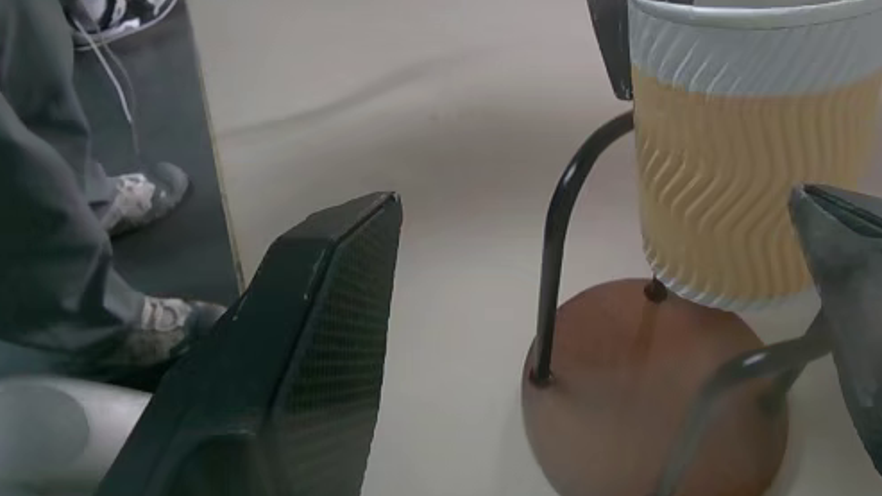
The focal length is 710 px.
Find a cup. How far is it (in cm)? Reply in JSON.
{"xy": [759, 81], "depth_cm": 16.1}
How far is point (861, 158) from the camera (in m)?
0.181
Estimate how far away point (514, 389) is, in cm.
28.7
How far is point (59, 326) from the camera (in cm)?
87.6
